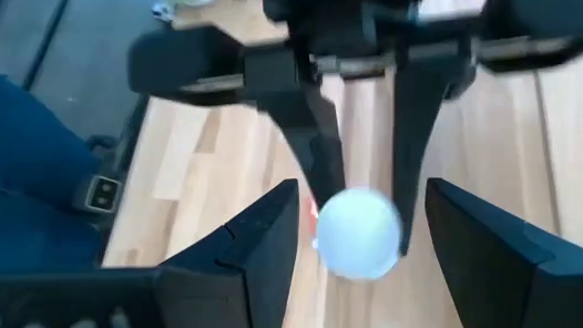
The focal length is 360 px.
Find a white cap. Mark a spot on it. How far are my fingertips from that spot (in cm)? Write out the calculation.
Where the fingertips would meet: at (369, 191), depth ~ 10.9 cm
White cap: at (360, 218), depth ~ 10.9 cm
Ahead = object depth - fingertip depth = 10.9 - 10.9 = 0.0 cm
Right of the fingertips ~ -0.3 cm
Down from the fingertips ~ 0.8 cm
Distance = sqrt(ahead**2 + right**2 + down**2) = sqrt(0.0**2 + (-0.3)**2 + 0.8**2) = 0.9 cm
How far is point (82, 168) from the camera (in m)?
0.48
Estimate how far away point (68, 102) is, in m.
1.73
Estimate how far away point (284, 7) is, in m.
0.15
